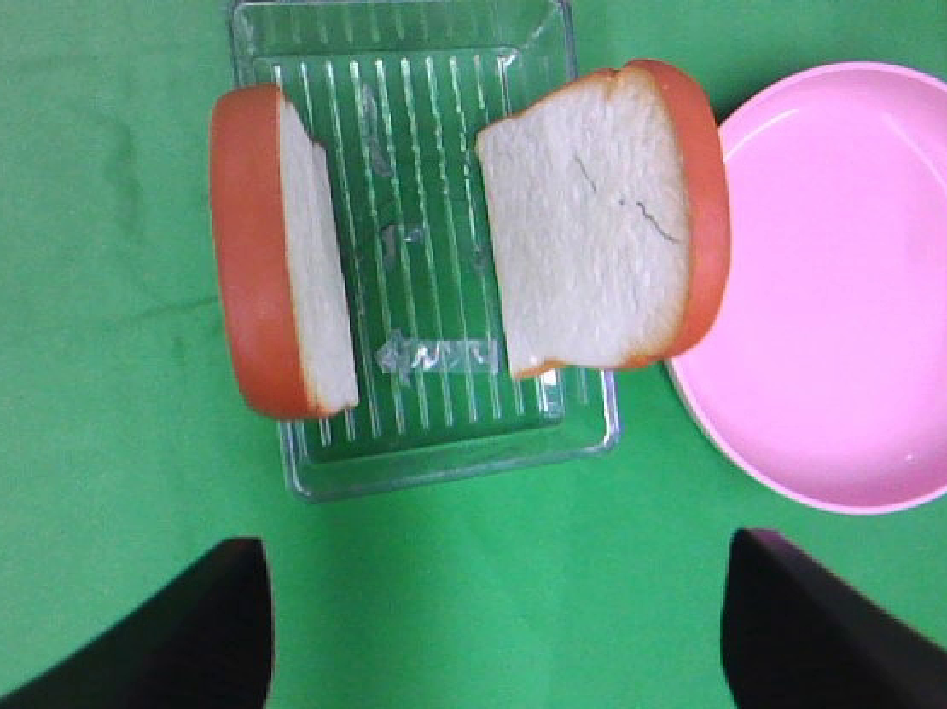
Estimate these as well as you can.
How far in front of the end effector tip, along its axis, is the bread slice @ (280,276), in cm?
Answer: About 12.2 cm
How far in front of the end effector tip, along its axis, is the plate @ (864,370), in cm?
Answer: About 29.3 cm
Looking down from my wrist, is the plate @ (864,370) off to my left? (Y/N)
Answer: N
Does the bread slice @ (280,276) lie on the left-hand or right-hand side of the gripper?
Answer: Left
